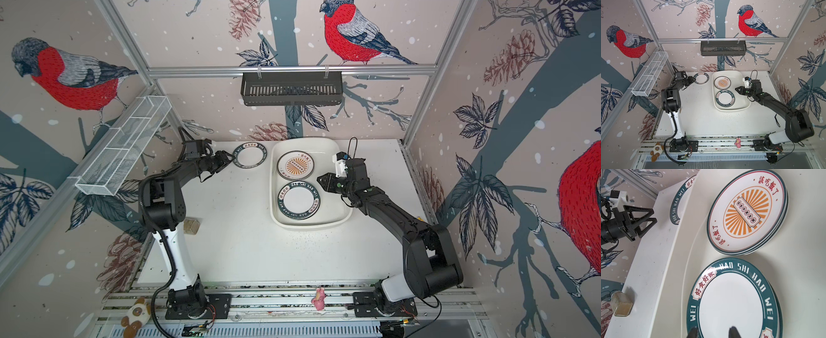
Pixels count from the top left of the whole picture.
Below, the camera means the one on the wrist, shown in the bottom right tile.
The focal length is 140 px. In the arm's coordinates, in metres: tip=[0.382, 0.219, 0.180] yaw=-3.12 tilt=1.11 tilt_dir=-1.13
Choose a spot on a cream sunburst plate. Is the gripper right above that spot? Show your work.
Cream sunburst plate: pixel (747, 212)
Spot straight below the gripper: (776, 335)
Gap right in the picture ≈ -0.017 m
Gap up in the picture ≈ 0.211 m
Picture right, in the arm's axes = (cos(yaw), sin(yaw)) = (cos(-3.12), sin(-3.12)) = (-1.000, -0.022)
Picture up, in the arm's axes = (-sin(yaw), cos(yaw)) = (0.022, -1.000)
Move = gap right × picture right + gap up × picture up = -0.017 × (-1.000, -0.022) + 0.211 × (0.022, -1.000) = (0.022, -0.211) m
New position = tip + move = (0.382, 0.219) + (0.022, -0.211) = (0.404, 0.008) m
Length of the move = √(0.022² + (-0.211)²) = 0.212 m
Lined up (within 0.02 m)? 0.212 ≥ 0.02, so no
